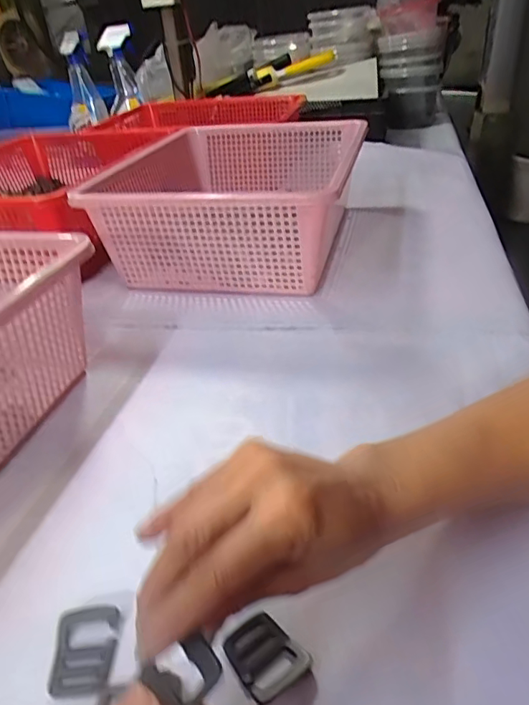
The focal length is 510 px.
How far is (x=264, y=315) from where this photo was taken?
56.2 centimetres

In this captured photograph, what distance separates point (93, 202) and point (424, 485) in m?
0.449

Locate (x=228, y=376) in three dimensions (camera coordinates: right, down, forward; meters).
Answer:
(-0.034, 0.022, 0.470)

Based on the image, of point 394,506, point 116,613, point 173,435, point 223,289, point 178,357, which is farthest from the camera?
point 223,289

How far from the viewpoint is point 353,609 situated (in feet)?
0.891

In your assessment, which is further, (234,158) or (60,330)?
(234,158)

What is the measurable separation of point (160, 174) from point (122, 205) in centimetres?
26.4

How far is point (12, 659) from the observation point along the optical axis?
272mm

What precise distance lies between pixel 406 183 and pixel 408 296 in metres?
0.437

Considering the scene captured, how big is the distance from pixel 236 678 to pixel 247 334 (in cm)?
32.7

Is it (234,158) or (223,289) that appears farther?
(234,158)

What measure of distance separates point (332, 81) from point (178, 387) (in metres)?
0.971

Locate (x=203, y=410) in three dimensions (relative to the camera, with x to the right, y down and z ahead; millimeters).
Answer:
(-52, 50, 440)

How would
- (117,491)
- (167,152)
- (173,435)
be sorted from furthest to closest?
(167,152), (173,435), (117,491)

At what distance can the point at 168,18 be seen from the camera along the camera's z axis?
3.187ft

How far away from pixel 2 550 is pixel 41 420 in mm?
125

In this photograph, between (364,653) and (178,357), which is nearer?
(364,653)

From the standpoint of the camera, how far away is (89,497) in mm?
365

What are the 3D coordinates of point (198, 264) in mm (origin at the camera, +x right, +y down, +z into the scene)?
(-76, -103, 589)

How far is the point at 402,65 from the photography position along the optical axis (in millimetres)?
1209

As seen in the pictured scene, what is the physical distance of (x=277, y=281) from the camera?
0.579 m

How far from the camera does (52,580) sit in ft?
1.011

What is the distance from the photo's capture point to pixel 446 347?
0.475m
